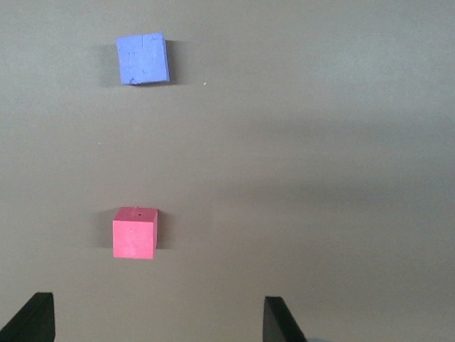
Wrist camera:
With the gripper as reference, the purple cube seen at [143, 59] sits to the left.
With the gripper as reference, the red-pink cube seen at [135, 233] sits to the left.
The forward distance from the fingertips along the gripper's pointing direction to the purple cube seen at [143, 59] is 12.4 inches.
The remaining forward travel before the fingers are even with the red-pink cube seen at [135, 233] is 13.9 inches.
In the gripper's frame, the purple cube seen at [143, 59]'s up/down displacement from the approach line is 7.6 inches up.
